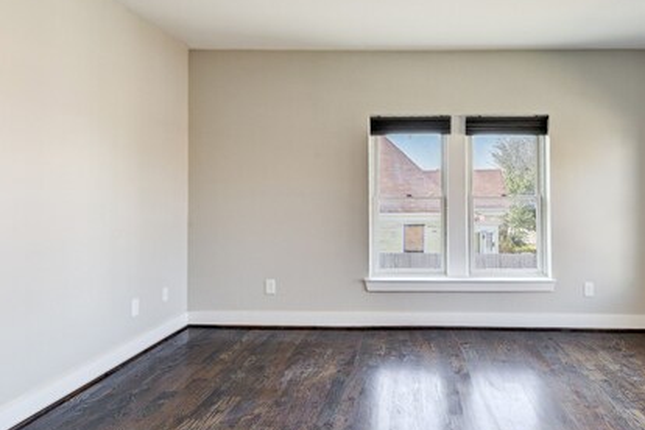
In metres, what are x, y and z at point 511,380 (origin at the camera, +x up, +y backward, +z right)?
(-1.07, -2.75, 1.24)

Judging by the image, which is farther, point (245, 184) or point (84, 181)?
point (245, 184)

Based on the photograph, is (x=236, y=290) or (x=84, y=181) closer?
(x=84, y=181)

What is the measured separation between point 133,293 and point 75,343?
0.57m

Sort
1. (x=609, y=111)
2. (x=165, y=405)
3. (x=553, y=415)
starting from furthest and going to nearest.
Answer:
1. (x=609, y=111)
2. (x=165, y=405)
3. (x=553, y=415)

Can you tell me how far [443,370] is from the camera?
9.81 ft

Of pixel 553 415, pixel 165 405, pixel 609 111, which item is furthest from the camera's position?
pixel 609 111

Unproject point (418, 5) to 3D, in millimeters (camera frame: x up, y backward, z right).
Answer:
(1421, -2802, 655)

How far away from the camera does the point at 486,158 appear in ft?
12.4

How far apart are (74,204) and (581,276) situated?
3.87 metres

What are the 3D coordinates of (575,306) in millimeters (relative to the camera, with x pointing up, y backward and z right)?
(-800, -3603, 2229)

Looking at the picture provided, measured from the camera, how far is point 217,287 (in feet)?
13.7

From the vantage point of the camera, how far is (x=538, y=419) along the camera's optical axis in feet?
7.51

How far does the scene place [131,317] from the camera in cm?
350

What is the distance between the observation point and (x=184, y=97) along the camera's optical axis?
407 centimetres

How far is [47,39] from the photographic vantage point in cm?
267

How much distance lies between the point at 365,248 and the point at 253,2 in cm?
215

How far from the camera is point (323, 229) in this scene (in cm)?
397

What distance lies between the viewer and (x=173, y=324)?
402 cm

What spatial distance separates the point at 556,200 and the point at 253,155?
274 centimetres

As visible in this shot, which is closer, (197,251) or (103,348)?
(103,348)

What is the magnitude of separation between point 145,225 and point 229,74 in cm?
151

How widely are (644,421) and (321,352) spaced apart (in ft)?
6.94
